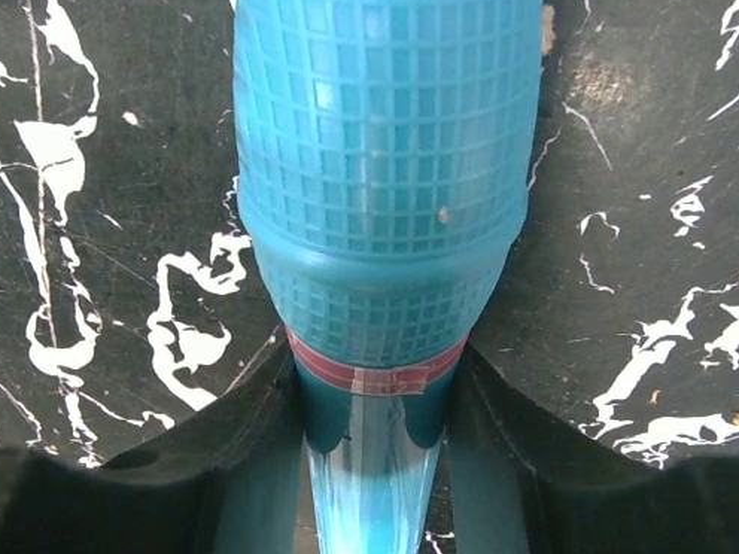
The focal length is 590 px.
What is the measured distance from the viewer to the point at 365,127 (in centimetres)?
6.6

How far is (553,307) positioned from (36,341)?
0.147 metres

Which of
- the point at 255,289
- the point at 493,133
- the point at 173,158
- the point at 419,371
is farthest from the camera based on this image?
the point at 255,289

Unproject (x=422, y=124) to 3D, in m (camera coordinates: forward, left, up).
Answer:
(0.067, -0.006, 0.017)

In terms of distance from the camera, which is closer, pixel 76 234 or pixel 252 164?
pixel 252 164

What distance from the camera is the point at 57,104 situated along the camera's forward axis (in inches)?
4.74

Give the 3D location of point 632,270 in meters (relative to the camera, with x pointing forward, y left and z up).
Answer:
(0.126, -0.058, 0.001)

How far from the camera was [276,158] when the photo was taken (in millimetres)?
73

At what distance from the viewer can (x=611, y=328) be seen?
13.8cm

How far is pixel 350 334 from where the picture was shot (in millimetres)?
90

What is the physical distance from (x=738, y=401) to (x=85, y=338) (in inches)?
7.05

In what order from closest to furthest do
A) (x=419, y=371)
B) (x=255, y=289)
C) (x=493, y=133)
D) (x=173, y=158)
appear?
(x=493, y=133), (x=419, y=371), (x=173, y=158), (x=255, y=289)

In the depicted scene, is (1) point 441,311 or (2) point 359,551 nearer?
(1) point 441,311

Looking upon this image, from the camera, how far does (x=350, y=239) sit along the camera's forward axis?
0.076 m

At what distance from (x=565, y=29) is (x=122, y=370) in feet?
0.494

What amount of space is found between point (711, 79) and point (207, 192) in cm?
10.1

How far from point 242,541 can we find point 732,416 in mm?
140

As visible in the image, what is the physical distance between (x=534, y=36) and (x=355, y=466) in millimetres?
91

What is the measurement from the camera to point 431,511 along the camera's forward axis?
20.6 cm

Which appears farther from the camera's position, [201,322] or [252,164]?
[201,322]

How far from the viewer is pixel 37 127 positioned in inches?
4.90

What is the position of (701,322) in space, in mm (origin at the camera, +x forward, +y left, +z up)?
(133, -77, -11)

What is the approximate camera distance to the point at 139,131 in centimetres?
12.2
